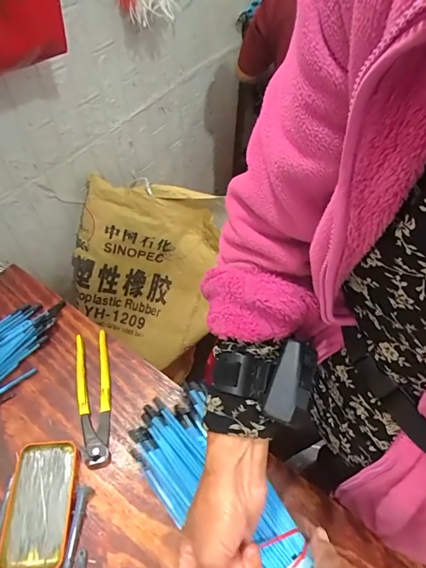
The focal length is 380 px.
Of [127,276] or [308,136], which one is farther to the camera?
[127,276]

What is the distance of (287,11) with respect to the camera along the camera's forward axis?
0.951 metres

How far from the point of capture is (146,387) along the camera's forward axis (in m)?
0.592

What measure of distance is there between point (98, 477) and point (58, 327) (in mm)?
263

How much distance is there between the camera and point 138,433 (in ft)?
1.487

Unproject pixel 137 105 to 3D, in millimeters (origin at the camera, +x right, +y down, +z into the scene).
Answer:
(-247, -586, 1234)

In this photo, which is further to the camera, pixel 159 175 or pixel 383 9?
pixel 159 175

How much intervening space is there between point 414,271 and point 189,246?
0.990m

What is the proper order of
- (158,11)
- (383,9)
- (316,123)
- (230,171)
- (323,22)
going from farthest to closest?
(230,171), (158,11), (316,123), (323,22), (383,9)

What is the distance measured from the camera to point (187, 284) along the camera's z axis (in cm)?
120.8

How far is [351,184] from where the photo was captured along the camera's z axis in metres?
0.199

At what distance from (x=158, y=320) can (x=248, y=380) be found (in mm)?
894

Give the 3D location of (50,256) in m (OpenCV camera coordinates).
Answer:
(-0.512, -0.085, 1.188)

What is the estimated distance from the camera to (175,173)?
1.619 metres

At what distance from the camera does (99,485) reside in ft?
1.677

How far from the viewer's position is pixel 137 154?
52.03 inches

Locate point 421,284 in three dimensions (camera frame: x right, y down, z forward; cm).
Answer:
(12.2, 0.0, 22.0)

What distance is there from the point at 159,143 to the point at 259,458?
1288 millimetres

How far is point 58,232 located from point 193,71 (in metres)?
0.770

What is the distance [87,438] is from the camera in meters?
0.532

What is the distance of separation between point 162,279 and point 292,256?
2.997 feet

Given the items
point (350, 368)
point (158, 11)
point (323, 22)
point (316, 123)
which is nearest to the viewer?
point (323, 22)

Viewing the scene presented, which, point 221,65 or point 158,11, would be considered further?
point 221,65
